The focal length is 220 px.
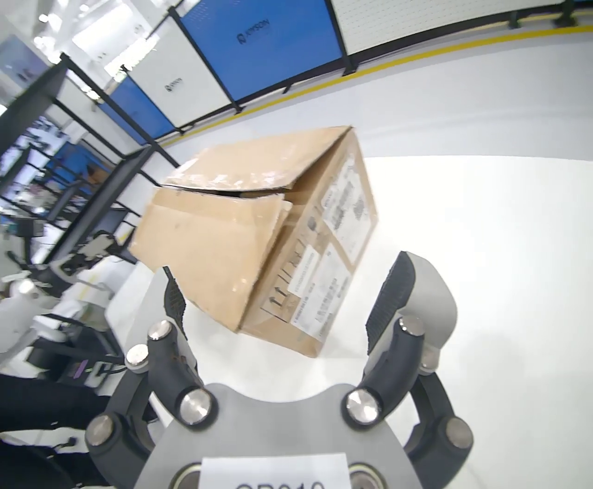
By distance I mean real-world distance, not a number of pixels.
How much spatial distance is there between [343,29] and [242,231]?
98.06 inches

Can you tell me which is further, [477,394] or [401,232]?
[401,232]

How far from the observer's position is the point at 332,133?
9.35 inches

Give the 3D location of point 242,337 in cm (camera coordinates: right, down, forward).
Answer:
(-7.7, 14.9, 36.7)

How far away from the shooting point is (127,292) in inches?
24.75

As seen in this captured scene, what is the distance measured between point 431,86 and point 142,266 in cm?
188.6

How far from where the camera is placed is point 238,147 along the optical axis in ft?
1.11

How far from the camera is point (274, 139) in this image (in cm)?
29.7

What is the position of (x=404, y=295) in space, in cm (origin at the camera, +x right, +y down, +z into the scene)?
(4.2, 1.8, 8.2)

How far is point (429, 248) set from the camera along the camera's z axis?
293 mm

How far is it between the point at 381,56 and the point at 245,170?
2.41 m

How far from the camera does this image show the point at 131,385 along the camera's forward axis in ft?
0.24

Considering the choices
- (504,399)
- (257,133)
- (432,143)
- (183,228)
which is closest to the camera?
(504,399)

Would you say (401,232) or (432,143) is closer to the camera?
(401,232)

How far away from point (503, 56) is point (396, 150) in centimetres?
94.4

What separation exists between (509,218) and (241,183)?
33.2cm

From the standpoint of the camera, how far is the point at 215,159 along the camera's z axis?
346mm

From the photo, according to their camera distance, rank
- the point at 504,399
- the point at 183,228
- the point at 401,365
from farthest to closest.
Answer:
the point at 183,228 > the point at 504,399 > the point at 401,365

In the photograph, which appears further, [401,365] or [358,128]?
[358,128]

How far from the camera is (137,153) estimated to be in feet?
2.69

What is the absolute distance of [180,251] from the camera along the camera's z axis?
0.26 meters

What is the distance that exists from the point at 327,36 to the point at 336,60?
0.21m

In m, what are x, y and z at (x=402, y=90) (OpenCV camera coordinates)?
(0.788, -1.094, 1.475)
